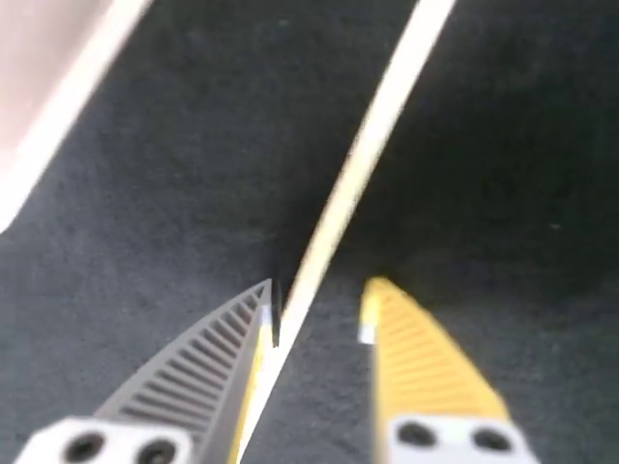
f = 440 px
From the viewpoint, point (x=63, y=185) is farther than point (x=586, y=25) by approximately 3.7cm.
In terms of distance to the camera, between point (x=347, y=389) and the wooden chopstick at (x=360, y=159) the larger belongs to point (x=347, y=389).
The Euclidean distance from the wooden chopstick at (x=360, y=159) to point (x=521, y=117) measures 3.9cm.
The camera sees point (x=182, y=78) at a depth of 11.6cm.
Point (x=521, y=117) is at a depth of 10.5cm.
